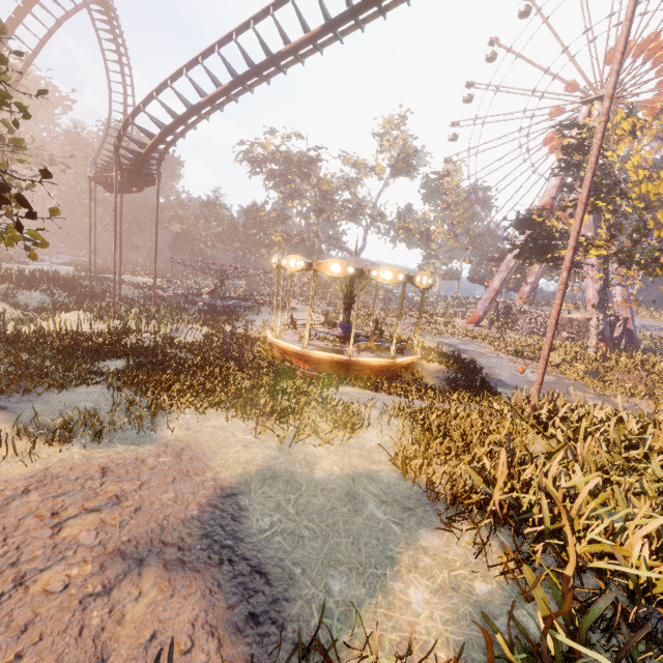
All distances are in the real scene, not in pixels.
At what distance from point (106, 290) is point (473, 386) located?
1326 inches

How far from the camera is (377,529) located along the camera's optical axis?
179 inches

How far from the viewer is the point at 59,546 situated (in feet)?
12.1

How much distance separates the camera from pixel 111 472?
4992 mm

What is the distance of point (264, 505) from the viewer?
4746mm

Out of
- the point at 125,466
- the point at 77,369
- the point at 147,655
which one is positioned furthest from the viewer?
the point at 77,369

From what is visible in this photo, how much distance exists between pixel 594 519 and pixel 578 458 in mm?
1258

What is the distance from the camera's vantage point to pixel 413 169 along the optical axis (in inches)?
2507

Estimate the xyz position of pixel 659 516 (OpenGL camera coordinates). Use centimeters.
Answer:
(428, -241, -432)

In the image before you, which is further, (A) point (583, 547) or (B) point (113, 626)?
(A) point (583, 547)

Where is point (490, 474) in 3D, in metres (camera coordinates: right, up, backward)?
(2.79, -2.52, -5.82)

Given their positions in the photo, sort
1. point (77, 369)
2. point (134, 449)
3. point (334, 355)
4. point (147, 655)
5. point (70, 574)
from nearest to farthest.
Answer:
point (147, 655), point (70, 574), point (134, 449), point (77, 369), point (334, 355)

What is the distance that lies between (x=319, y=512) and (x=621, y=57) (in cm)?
1159

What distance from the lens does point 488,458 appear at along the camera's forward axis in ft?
21.2

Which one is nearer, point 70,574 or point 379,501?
point 70,574

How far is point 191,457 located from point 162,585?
2363 mm

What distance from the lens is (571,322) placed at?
3825 cm

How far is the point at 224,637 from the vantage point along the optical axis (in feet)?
9.90

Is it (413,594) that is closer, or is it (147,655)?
(147,655)

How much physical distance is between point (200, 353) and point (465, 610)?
1557 centimetres

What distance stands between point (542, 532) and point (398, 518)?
193 cm

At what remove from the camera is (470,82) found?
167ft

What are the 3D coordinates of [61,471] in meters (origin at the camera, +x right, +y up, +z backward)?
(-3.97, -2.06, -4.88)
